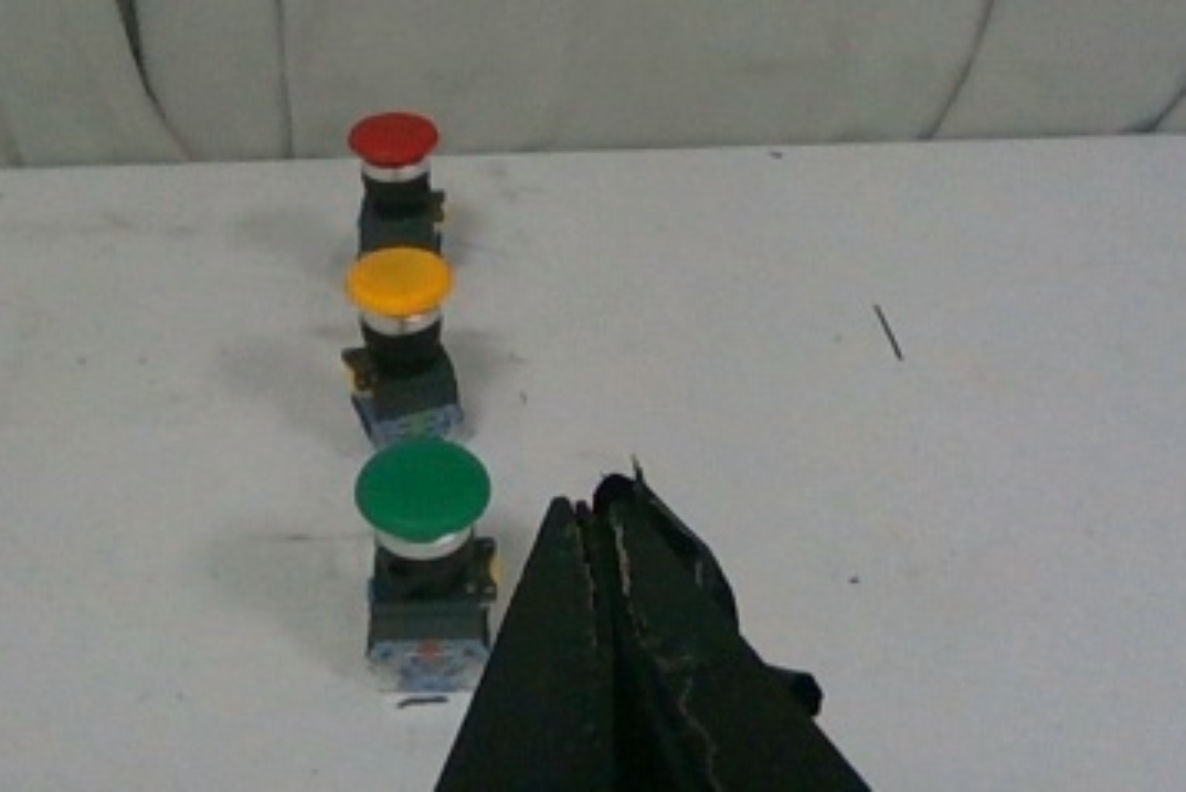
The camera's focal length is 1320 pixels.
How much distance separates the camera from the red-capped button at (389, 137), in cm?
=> 55.1 centimeters.
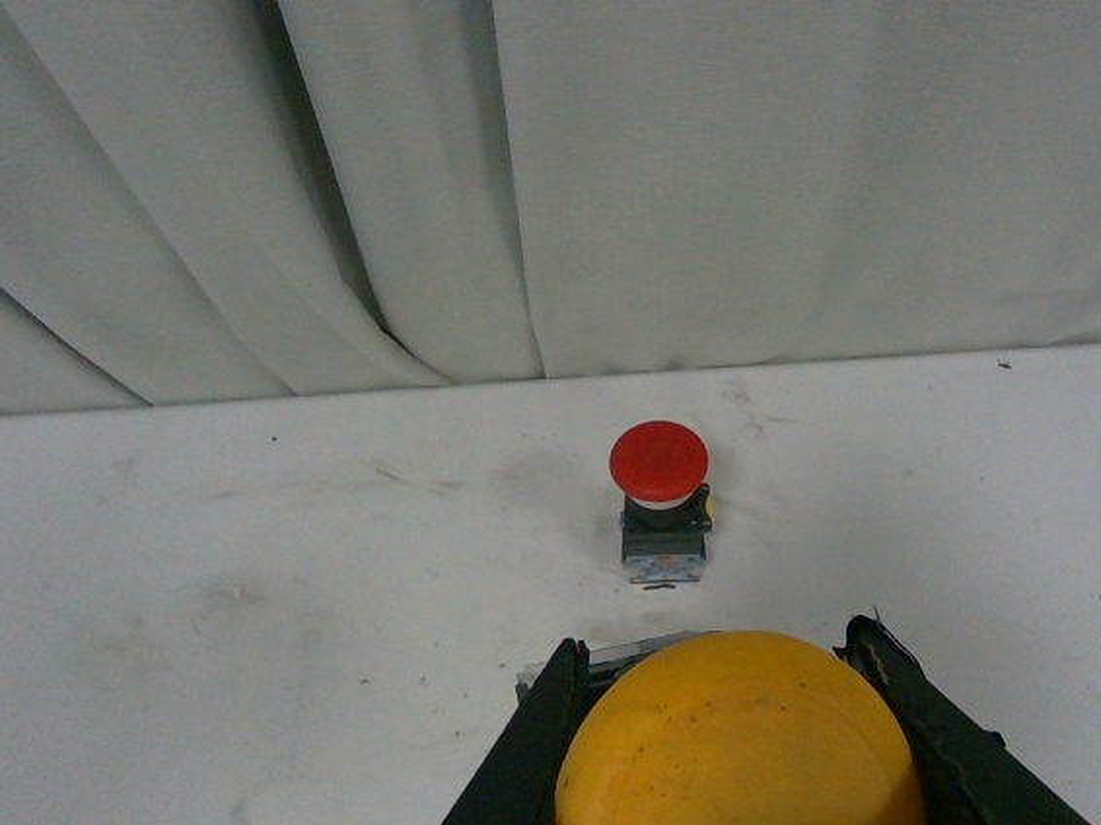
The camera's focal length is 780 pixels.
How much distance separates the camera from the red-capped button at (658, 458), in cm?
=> 29.9 centimeters.
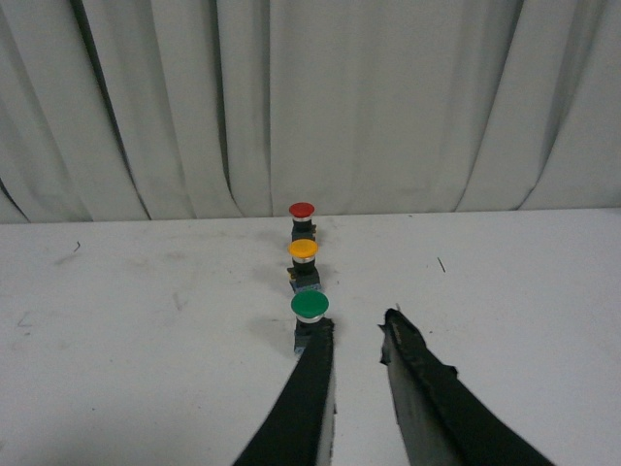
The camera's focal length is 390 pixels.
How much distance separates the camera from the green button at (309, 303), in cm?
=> 38.4 centimeters.
